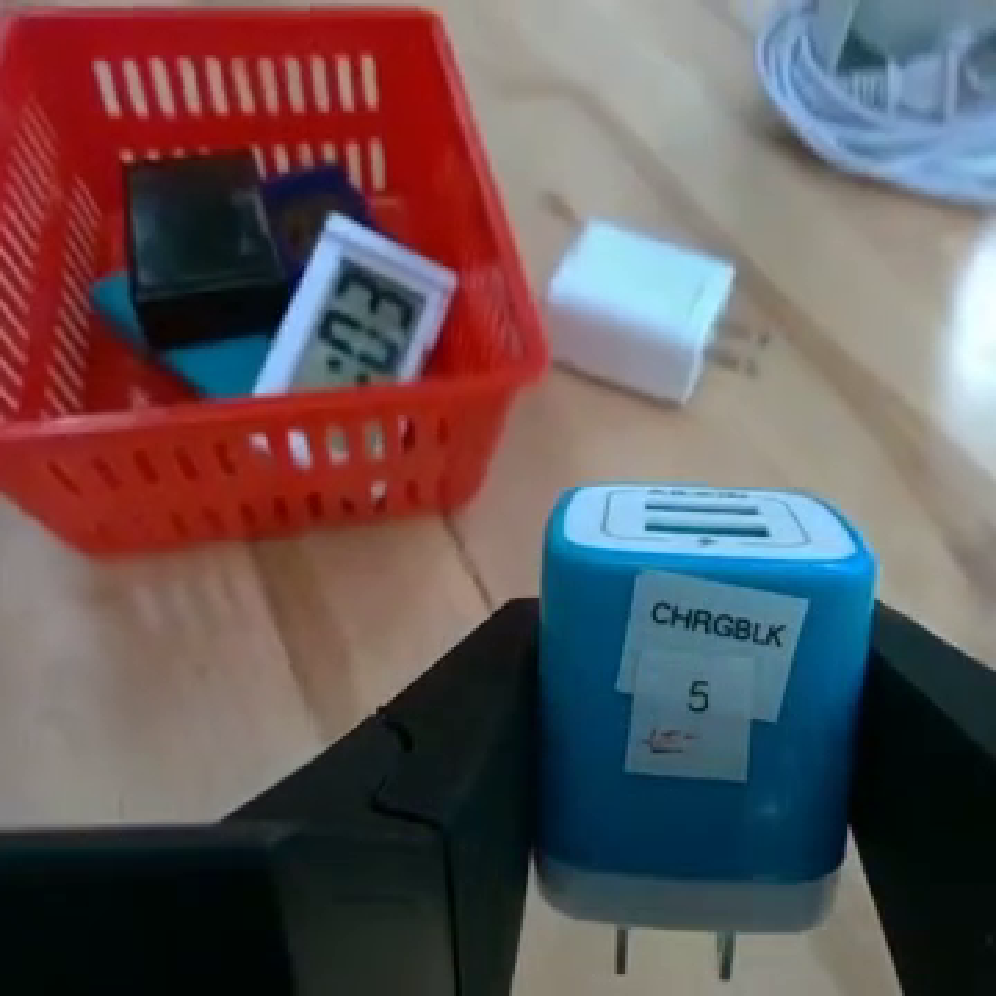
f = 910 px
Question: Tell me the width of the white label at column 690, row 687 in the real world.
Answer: ~0.011 m.

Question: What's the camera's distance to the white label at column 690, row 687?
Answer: ~0.085 m.

